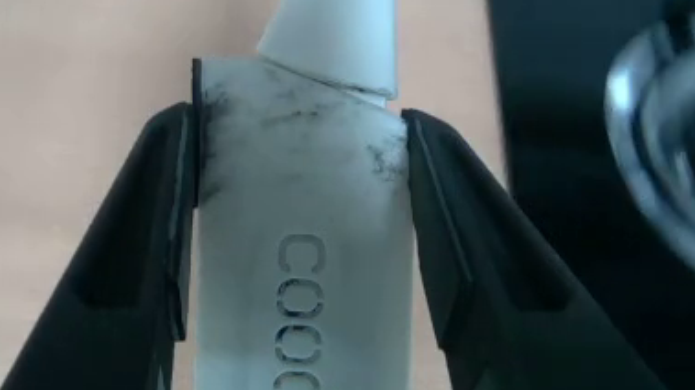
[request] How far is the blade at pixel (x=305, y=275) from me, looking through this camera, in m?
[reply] 0.119
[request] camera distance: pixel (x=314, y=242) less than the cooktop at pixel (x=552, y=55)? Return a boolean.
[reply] True
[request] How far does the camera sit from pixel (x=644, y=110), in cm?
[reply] 45.3
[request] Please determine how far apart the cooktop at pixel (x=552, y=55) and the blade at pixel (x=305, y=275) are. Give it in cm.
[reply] 42.1
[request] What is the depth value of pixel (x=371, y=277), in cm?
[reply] 12.1
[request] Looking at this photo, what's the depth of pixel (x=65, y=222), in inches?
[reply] 14.7
